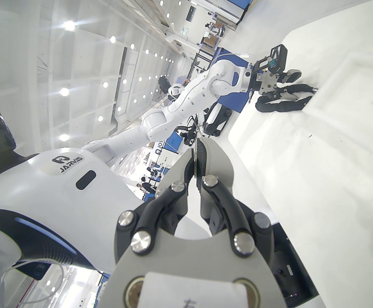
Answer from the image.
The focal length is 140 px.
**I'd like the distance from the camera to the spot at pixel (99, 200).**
33.9cm

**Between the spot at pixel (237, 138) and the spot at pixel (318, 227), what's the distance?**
46.7cm

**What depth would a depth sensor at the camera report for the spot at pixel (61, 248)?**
25.9cm

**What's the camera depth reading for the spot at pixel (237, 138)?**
66.7cm

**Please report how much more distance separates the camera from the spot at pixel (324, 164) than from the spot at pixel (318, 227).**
3.8cm

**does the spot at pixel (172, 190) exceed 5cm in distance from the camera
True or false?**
True

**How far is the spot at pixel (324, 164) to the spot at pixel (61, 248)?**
57.3cm

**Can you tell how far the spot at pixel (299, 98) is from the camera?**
42.1cm

